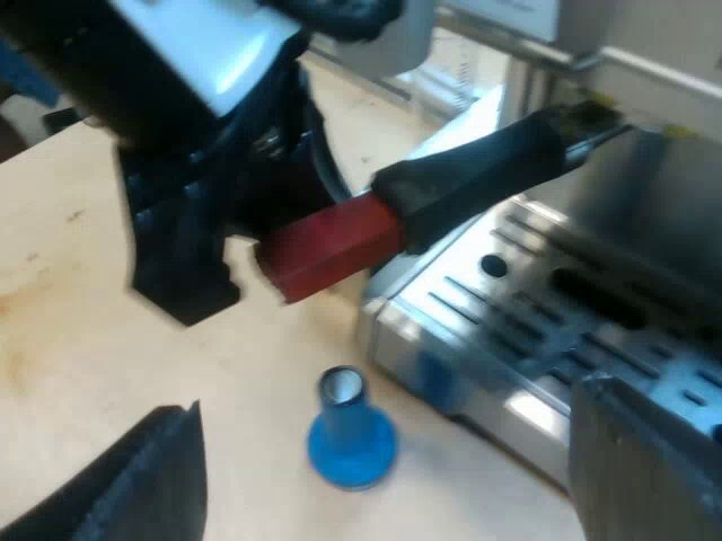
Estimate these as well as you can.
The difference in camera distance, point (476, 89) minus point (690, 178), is 16.7 cm.
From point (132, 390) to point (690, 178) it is 33.4 cm.
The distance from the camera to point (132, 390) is 42.1 cm.
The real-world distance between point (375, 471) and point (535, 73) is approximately 22.7 cm.
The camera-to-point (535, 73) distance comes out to 36.6 cm.
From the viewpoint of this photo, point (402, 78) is 57.2 cm away.
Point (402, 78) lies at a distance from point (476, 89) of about 8.2 cm.
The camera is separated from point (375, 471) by 36.6 cm.
